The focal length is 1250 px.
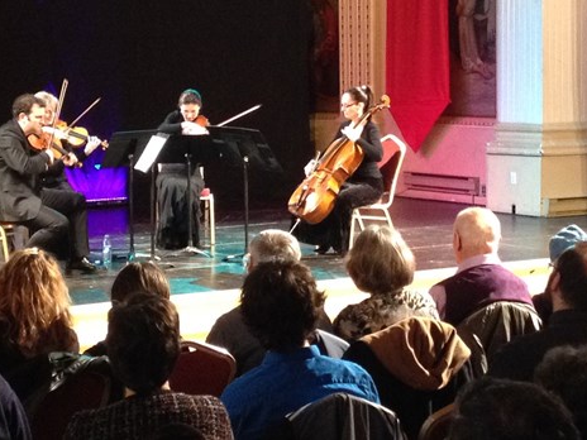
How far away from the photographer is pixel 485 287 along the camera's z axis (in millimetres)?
4140

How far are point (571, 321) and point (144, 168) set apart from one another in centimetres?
458

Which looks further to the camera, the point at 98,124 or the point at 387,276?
the point at 98,124

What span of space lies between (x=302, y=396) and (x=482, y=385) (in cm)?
110

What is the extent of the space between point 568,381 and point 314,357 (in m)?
0.79

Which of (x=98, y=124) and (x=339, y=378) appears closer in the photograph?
(x=339, y=378)

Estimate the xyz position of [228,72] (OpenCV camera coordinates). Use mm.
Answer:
(-691, -1564, 13306)

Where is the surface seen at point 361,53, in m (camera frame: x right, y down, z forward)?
(0.71, -1.75, 13.16)

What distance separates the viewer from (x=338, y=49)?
13.9 m

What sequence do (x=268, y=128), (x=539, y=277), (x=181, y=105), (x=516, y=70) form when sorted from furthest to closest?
(x=268, y=128) → (x=516, y=70) → (x=181, y=105) → (x=539, y=277)

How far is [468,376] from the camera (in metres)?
3.52

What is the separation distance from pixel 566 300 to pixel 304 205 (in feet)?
15.9

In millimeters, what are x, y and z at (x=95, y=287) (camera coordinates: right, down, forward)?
(-1148, 393, 7286)

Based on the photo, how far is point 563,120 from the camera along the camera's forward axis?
35.3 ft

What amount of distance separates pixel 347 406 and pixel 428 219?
7.79 metres

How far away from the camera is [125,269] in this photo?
12.3 ft

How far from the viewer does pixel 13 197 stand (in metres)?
7.57

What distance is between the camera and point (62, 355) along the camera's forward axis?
3408mm

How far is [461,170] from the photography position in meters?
12.1

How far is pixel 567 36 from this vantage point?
422 inches

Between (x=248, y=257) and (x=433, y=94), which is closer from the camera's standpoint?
(x=248, y=257)

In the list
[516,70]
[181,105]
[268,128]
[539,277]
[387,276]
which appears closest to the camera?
[387,276]

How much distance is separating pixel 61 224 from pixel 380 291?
4.27 metres
